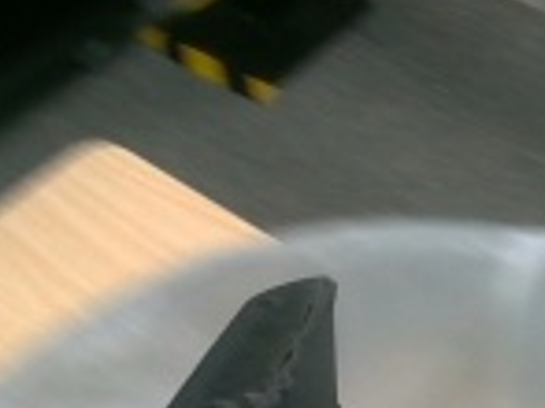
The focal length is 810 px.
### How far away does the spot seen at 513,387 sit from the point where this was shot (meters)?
0.17m, roughly.

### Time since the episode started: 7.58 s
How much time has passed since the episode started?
7.58 s

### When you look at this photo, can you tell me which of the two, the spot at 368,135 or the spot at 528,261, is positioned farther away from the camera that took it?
The spot at 368,135 is farther.

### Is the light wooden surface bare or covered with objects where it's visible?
The visible part of the wooden surface is bare.

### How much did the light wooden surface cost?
Can't tell from the photo.

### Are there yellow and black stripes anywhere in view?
Yes, there are yellow and black stripes near the top of the photo.

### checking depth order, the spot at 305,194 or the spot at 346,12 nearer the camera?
The nearer one is the spot at 305,194.

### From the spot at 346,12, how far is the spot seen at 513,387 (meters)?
About 1.55m.

